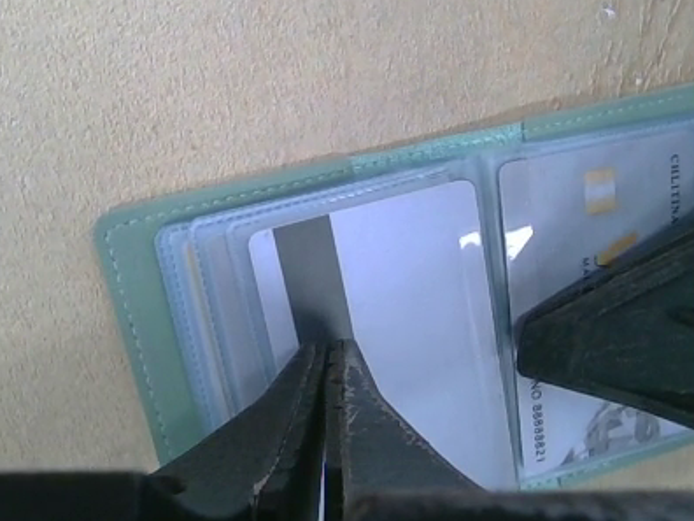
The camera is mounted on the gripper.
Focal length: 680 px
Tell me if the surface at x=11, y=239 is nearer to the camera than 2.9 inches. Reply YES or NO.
NO

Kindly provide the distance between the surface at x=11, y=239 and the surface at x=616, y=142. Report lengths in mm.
147 millimeters

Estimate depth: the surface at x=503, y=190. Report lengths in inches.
6.6 inches

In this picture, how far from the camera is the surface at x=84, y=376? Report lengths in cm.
15.3 centimeters

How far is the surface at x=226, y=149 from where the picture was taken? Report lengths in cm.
15.0 centimeters

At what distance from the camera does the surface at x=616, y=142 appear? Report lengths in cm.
17.6 centimeters

